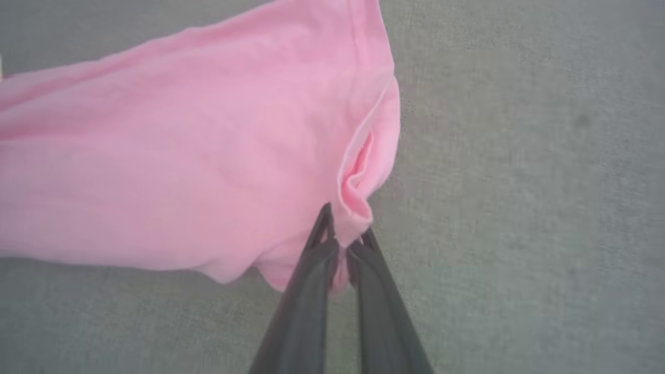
depth of the surface at <590, 251> (cm): 13.1
the garment near <181, 155> depth value (cm): 15.5
sensor-to-surface at <87, 146> distance (cm): 15.9
depth to the surface at <153, 211> (cm): 14.5
the surface at <605, 342> range from camera (cm): 11.8
the surface at <187, 360> depth estimate (cm): 13.1
